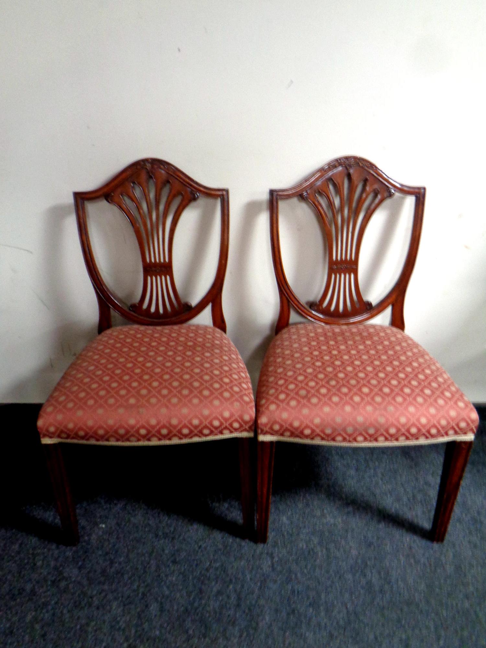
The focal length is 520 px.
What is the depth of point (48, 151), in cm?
136.1
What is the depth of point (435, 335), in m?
1.62
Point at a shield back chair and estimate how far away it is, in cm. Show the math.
Pixel: (352, 353)
Edge pixels: (326, 164), (433, 539)
Span in the image = √((433 − 326)² + (539 − 164)²) = 390 px
Physical span ≈ 91.2 cm
Distance from the camera = focal length × physical span / span in the image = 520 × 91.2 / 390 = 121.6 cm
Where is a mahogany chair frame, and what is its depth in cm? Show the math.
Pixel: (352, 300)
Edge pixels: (337, 158), (433, 539)
Span in the image = √((433 − 337)² + (539 − 158)²) = 393 px
Physical span ≈ 102.7 cm
Distance from the camera = focal length × physical span / span in the image = 520 × 102.7 / 393 = 135.9 cm
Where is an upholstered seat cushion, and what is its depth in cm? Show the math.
Pixel: (357, 389)
Edge pixels: (260, 376), (472, 407)
Span in the image = √((472 − 260)² + (407 − 376)²) = 214 px
Physical span ≈ 47.2 cm
Distance from the camera = focal length × physical span / span in the image = 520 × 47.2 / 214 = 114.7 cm
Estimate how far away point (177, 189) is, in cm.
133.4
